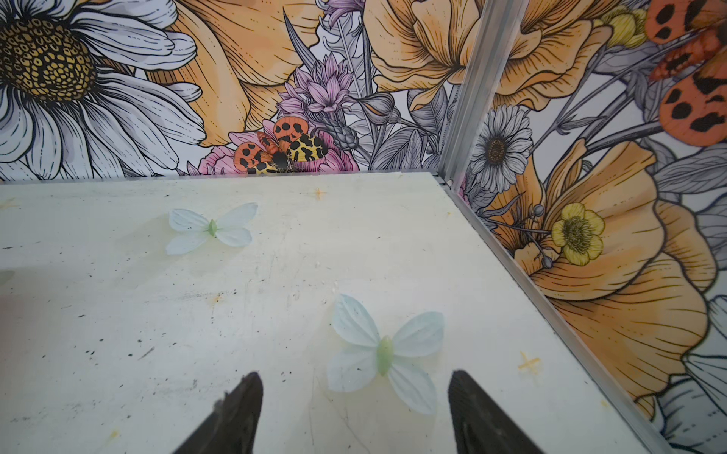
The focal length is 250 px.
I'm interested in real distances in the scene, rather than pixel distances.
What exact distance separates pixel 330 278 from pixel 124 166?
1.285 feet

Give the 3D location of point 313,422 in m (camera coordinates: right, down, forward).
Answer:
(-0.030, 0.121, 0.176)

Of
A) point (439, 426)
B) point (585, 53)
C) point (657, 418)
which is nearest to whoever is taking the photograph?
point (439, 426)

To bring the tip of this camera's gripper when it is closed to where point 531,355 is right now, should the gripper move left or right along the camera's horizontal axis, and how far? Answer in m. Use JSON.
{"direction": "right", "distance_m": 0.154}

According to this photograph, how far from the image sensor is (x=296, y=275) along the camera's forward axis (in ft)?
0.870

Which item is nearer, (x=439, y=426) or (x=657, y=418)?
(x=439, y=426)

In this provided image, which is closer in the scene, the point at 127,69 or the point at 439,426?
the point at 439,426

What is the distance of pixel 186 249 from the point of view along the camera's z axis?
278mm

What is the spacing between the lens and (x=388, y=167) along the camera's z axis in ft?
1.573

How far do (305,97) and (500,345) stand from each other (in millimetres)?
391

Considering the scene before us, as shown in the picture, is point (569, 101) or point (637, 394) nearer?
point (637, 394)

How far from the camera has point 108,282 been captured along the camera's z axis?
242 mm

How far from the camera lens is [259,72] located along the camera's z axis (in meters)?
0.361

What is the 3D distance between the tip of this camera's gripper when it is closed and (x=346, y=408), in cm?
11.2

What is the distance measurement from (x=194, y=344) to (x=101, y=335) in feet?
0.252

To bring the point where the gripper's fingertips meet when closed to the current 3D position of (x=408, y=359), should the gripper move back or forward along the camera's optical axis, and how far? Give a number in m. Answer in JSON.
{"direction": "forward", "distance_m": 0.118}

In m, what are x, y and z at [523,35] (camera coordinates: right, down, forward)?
(0.218, -0.246, 0.335)

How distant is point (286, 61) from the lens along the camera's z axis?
1.177 ft

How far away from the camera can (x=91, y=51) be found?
31.3 cm

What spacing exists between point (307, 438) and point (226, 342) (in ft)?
0.314

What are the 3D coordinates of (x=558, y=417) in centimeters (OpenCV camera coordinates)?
(15.2, 12.9, 19.2)

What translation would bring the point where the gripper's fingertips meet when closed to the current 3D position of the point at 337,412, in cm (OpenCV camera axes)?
(-1.3, 6.8, 8.7)

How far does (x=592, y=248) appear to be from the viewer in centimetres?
27.5

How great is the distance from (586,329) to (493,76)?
344 mm

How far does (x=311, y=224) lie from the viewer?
0.323 metres

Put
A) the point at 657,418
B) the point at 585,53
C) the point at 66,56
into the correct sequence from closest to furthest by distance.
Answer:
the point at 657,418 → the point at 585,53 → the point at 66,56

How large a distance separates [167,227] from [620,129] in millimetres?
488
